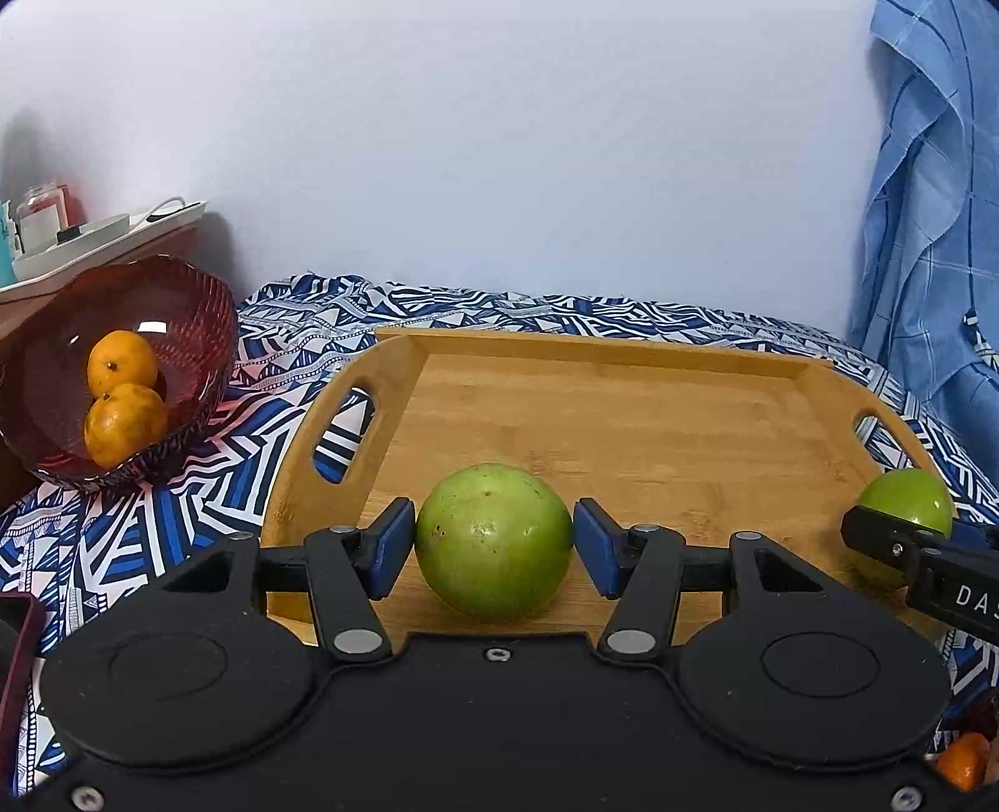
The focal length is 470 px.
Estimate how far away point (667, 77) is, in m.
0.43
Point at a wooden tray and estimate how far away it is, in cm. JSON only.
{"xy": [698, 441], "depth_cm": 26.4}
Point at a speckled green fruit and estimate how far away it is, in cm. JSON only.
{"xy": [494, 534], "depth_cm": 13.2}
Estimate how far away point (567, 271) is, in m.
0.58
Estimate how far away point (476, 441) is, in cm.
26.3
